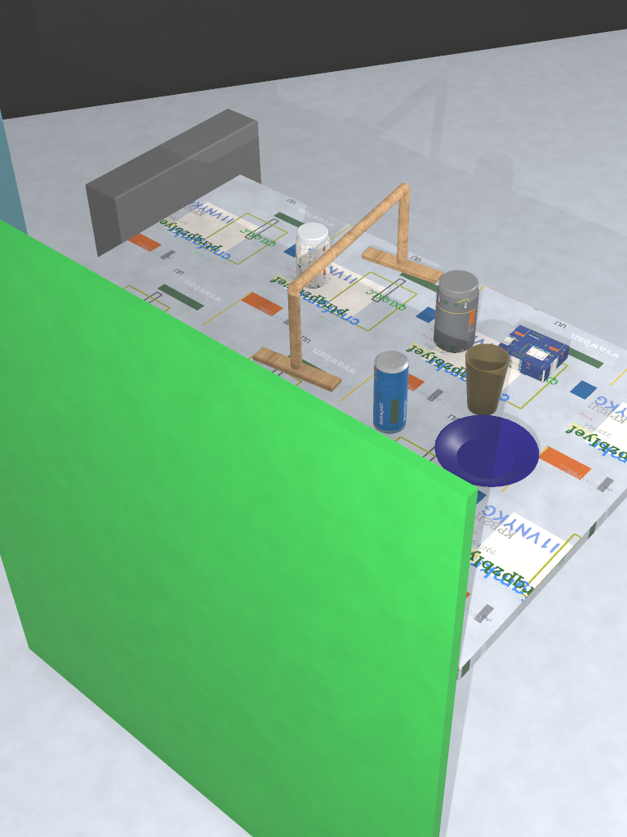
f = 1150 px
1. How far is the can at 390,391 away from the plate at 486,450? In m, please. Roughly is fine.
Estimated: 0.2 m.
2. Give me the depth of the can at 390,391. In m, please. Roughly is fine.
About 1.8 m.
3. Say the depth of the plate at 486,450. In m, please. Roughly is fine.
1.8 m from the camera.
